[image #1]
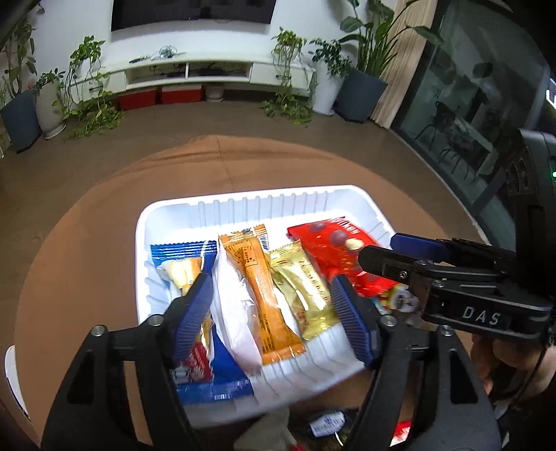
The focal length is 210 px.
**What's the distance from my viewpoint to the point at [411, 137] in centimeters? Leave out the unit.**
219.5

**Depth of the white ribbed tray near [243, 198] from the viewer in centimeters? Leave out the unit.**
22.4

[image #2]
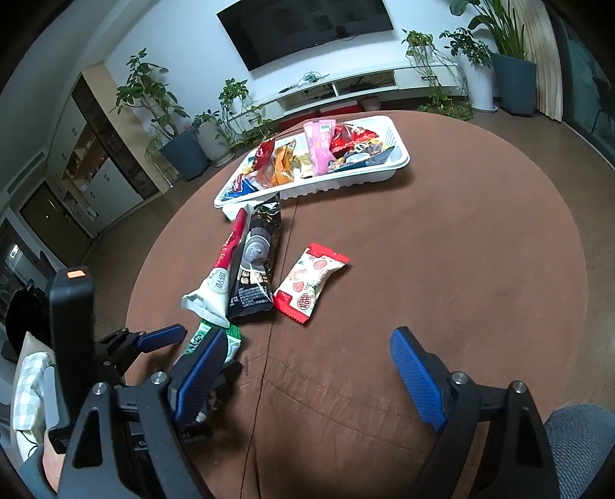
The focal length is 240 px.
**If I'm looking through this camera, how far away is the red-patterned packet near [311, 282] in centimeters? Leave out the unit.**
19.6

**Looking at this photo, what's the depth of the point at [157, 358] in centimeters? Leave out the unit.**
22.1

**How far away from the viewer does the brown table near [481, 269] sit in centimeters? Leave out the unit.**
15.6

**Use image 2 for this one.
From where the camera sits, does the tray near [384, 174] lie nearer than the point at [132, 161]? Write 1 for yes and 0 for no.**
1

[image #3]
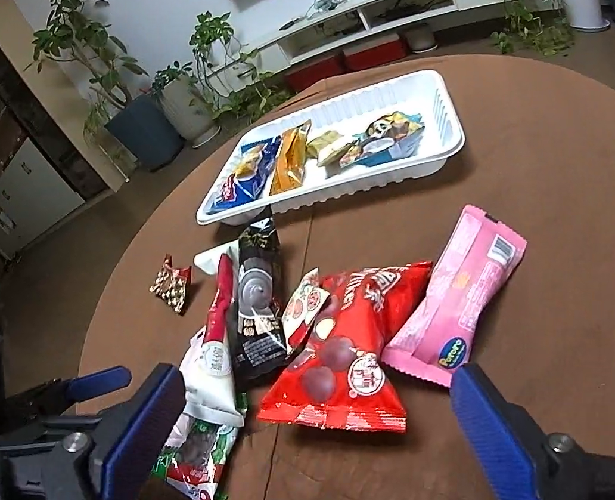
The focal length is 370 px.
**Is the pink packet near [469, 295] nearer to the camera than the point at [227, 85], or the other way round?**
pink packet near [469, 295]

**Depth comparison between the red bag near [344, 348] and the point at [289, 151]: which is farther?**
point at [289, 151]

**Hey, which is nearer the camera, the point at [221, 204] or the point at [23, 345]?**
point at [221, 204]

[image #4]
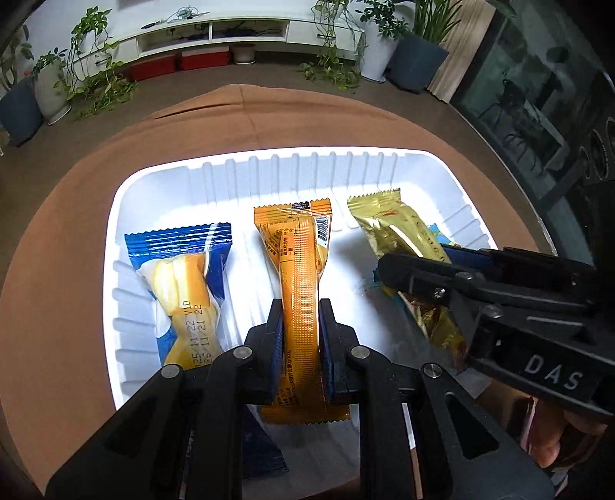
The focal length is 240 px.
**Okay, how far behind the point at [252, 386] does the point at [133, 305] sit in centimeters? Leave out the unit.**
4.4

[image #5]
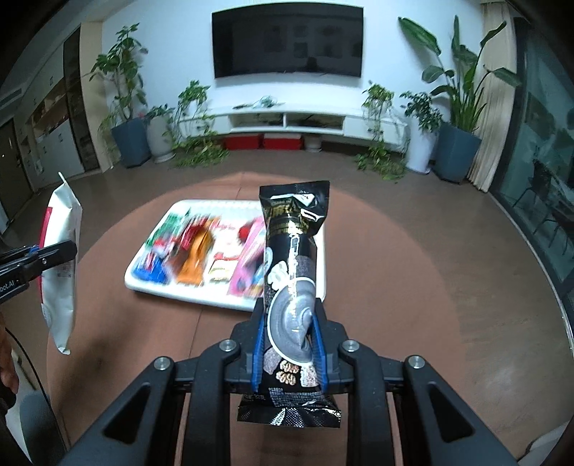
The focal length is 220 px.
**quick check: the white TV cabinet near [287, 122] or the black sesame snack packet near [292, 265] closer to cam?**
black sesame snack packet

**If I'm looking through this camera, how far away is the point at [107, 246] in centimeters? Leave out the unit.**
34.7

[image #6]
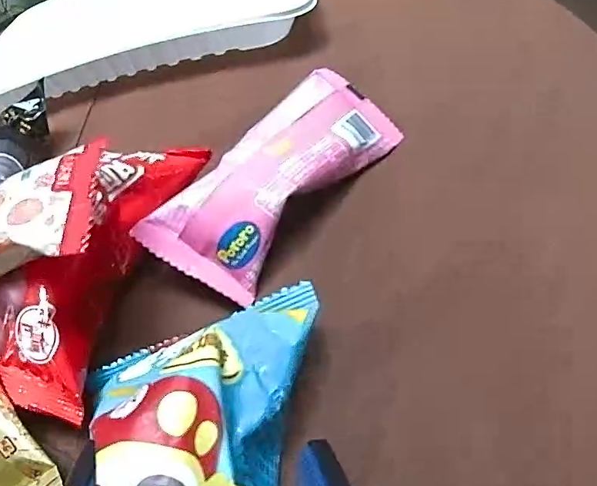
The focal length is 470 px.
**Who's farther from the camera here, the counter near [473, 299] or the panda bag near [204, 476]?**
counter

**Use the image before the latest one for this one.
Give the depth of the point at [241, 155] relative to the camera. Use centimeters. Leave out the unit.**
191.4

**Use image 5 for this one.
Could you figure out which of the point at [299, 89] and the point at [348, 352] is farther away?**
point at [299, 89]

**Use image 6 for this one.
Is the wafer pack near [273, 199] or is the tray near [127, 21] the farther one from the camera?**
tray

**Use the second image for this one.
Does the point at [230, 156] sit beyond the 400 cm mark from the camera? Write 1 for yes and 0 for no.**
0

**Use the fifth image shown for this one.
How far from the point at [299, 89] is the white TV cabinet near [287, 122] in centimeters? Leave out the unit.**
37.2

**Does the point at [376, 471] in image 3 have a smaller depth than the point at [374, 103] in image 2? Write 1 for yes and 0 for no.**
1

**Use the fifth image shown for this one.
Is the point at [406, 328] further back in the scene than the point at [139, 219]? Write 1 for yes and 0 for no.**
0

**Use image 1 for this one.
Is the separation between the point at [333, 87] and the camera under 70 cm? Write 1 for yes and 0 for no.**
0

